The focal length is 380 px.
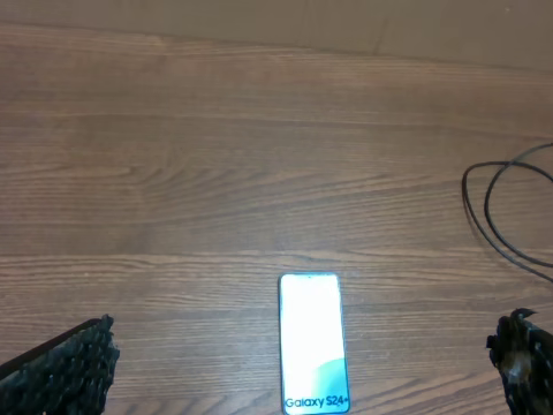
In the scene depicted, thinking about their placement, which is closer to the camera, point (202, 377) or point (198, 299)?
point (202, 377)

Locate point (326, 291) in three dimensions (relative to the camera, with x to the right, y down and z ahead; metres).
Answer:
(0.063, 0.104, 0.462)

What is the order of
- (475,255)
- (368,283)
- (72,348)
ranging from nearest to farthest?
1. (72,348)
2. (368,283)
3. (475,255)

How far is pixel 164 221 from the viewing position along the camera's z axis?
48.0 centimetres

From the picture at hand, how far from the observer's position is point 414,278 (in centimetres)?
49.6

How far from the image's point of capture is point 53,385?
2.86 inches

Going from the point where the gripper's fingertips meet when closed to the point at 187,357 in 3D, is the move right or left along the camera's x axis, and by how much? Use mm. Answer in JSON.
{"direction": "left", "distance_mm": 101}

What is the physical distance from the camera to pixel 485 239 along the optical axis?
0.539 metres

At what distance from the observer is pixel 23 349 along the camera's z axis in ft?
1.308

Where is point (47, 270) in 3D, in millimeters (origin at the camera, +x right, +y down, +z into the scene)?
(-260, 72, 436)

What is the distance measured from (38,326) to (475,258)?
21.83 inches

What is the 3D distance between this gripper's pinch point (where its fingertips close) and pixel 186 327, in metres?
0.366

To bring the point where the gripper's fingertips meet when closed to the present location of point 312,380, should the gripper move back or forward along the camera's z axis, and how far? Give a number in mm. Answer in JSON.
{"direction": "forward", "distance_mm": 321}

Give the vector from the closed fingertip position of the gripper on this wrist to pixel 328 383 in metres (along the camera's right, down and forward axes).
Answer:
(0.056, 0.164, 0.322)

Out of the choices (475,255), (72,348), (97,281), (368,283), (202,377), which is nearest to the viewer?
(72,348)

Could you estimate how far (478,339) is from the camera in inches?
18.56

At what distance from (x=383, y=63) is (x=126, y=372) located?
2.038 feet

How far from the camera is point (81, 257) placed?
447mm

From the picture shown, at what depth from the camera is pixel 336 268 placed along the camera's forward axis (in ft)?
1.597

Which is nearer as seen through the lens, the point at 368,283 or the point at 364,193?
the point at 368,283

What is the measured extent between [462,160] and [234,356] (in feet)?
1.517

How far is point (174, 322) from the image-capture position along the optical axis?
43.1cm

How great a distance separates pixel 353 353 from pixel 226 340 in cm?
15.1

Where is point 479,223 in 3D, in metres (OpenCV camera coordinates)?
(0.307, 0.023, 0.548)

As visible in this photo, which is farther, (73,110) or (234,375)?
(73,110)

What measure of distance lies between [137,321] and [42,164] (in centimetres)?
24.2

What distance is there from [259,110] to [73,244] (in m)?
0.318
